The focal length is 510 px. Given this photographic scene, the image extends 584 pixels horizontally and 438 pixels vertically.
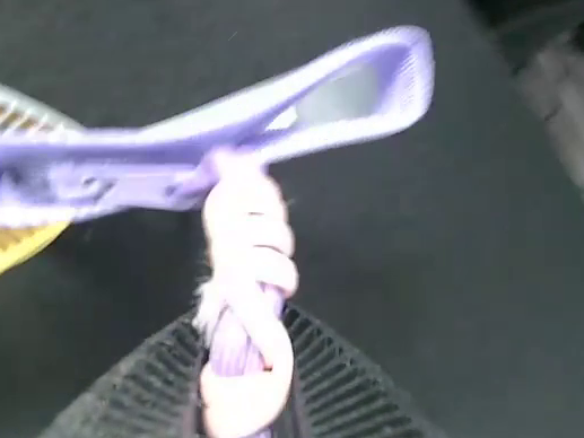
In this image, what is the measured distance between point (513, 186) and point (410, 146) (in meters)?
0.095

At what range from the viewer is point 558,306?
0.404m

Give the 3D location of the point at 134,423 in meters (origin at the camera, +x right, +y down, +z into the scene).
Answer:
(-0.026, 0.034, 0.085)

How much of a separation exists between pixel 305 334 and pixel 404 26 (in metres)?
0.333

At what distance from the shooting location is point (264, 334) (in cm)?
10.6

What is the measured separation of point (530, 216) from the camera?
41.0 centimetres

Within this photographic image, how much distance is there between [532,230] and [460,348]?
114mm

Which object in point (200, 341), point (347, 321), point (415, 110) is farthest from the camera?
point (347, 321)

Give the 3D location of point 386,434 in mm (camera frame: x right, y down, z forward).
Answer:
(16, 36, 85)

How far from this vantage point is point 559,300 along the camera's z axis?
406 millimetres

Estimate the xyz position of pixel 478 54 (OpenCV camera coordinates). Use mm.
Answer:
(149, -131, 415)

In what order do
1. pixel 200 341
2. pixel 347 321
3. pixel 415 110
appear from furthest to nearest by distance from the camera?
pixel 347 321 > pixel 415 110 > pixel 200 341

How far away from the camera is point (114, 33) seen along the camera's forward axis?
12.15 inches

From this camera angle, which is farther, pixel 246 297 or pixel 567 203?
pixel 567 203

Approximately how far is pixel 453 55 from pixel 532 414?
0.914 ft

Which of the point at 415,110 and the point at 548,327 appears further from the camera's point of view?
the point at 548,327

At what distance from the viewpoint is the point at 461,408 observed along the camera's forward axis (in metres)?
0.363

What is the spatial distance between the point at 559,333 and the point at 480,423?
9.9cm

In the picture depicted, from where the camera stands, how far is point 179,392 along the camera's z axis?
9.4 centimetres

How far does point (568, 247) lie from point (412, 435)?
0.388 meters

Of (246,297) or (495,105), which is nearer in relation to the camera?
(246,297)

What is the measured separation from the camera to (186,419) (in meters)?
0.090

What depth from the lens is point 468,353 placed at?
373mm
